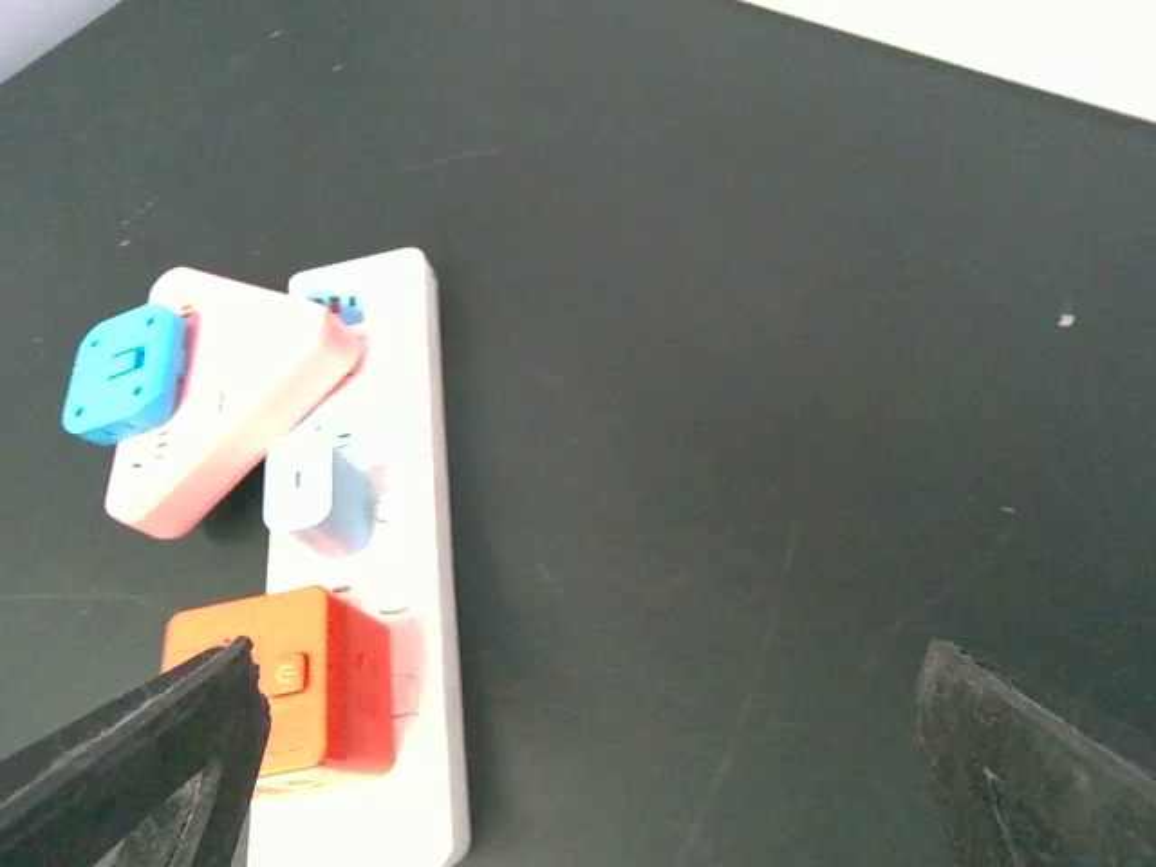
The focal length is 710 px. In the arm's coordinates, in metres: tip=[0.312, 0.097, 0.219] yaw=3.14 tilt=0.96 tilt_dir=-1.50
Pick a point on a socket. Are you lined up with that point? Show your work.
Socket: pixel (400, 817)
Where the gripper would land, going straight down: (646, 777)
Error right in the image ≈ -0.091 m
Error up in the image ≈ -0.015 m
Image right, in the arm's axes = (cos(yaw), sin(yaw)) = (cos(3.14), sin(3.14)) = (-1.000, 0.002)
Image up, in the arm's axes = (-sin(yaw), cos(yaw)) = (-0.002, -1.000)
Move = error right × image right + error up × image up = -0.091 × (-1.000, 0.002) + (-0.015) × (-0.002, -1.000) = (0.091, 0.015) m
Goal = tip + move = (0.312, 0.097) + (0.091, 0.015) = (0.403, 0.112) m
Distance to move = √(0.091² + 0.015²) = 0.092 m
Lined up (within 0.02 m)? 0.092 ≥ 0.02, so no
